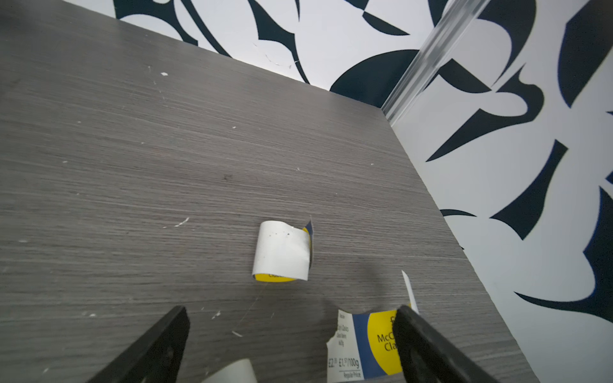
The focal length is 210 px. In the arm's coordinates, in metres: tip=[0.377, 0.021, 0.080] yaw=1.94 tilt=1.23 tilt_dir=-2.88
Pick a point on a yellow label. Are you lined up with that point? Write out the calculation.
Yellow label: at (382, 341)
Where the gripper would land, going straight down: (266, 345)
Offset right in the picture ~ 0.087 m
Offset up in the picture ~ 0.006 m
Picture right, in the arm's axes = (cos(yaw), sin(yaw)) = (cos(1.94), sin(1.94)) = (-0.361, 0.933)
Picture up, in the arm's axes = (-sin(yaw), cos(yaw)) = (-0.933, -0.361)
Move = offset right * picture right + offset up * picture up = 0.087 * (-0.361, 0.933) + 0.006 * (-0.933, -0.361) = (-0.037, 0.079) m
New position = tip + move = (0.377, 0.021) + (-0.037, 0.079) = (0.340, 0.100) m
Distance to move = sqrt((-0.037)**2 + 0.079**2) = 0.087 m
Lined up (within 0.02 m)? 0.087 >= 0.02, so no
